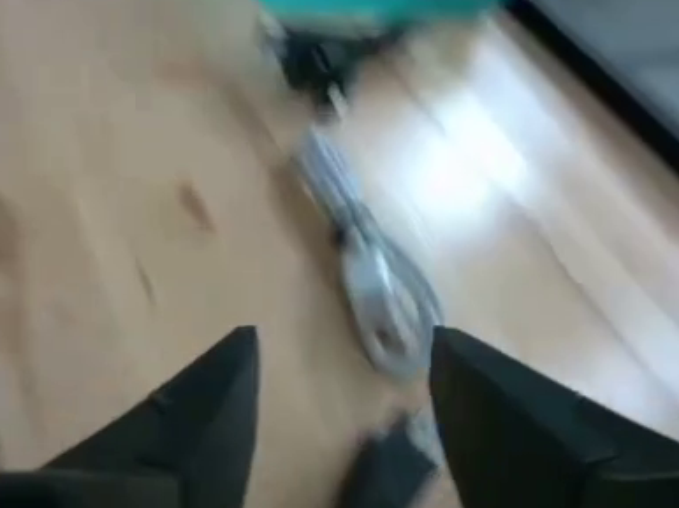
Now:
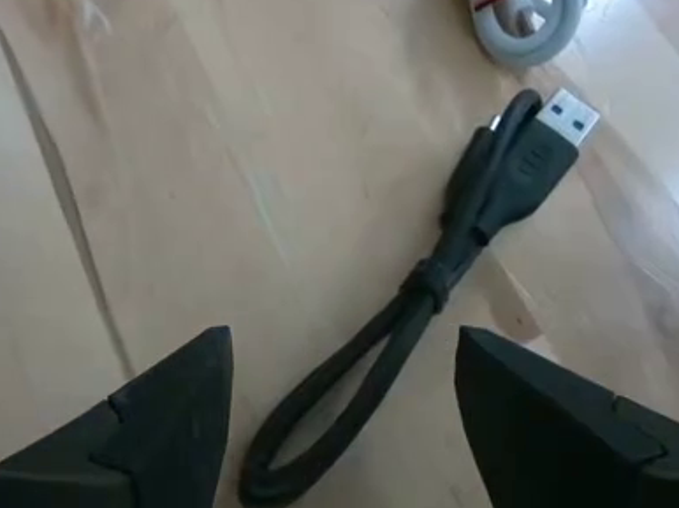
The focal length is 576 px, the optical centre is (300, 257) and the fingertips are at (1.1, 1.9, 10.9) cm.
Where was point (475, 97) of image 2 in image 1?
[363, 404]
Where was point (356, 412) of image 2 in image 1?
out of view
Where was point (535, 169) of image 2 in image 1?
[401, 477]
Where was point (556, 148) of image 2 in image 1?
[417, 460]
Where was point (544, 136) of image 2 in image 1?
[409, 449]
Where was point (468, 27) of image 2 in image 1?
[357, 341]
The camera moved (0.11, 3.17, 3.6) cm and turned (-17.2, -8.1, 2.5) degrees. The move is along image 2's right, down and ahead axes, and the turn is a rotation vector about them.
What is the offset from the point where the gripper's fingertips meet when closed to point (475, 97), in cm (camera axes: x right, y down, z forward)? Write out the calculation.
Same point in image 1: (363, 404)
Lens distortion: small
With the camera's turn undone = (363, 404) rotated by (17.2, 8.1, -2.5) degrees = (447, 225)
Parallax in y = 225 - 97 = 128 px
Pixels from centre = 225 - 257 = -32 px
Depth = (focal length * move down - pixels from centre * move ahead) / parallax = (576 * 3.17 - (-32) * 3.6) / 128 = (1825.92 - (-115.2)) / 128 = 1941.12 / 128 = 15.2 cm
Right of the camera = (x - centre x) * depth / focal length = (475 - 300) * 15.2 / 576 = 4.6 cm
Down from the camera = (y - centre y) * depth / focal length = (97 - 257) * 15.2 / 576 = -4.2 cm
Offset = (right, down, depth) - fingertips = (4.6, -4.2, 15.2) - (1.1, 1.9, 10.9) = (3.5, -6.1, 4.3) cm
Between the fingers? no
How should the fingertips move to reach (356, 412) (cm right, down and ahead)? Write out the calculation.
Same point in image 1: out of view, so can't triangulate
Depth by eye ≈ 10.9 cm
Right of the camera = (x - centre x) * depth / focal length = (356 - 300) * 10.9 / 576 = 1.1 cm
Down from the camera = (y - centre y) * depth / focal length = (412 - 257) * 10.9 / 576 = 2.9 cm
Offset = (right, down, depth) - fingertips = (1.1, 2.9, 10.9) - (1.1, 1.9, 10.9) = (0.0, 1.0, 0.0) cm
Between the fingers? maybe
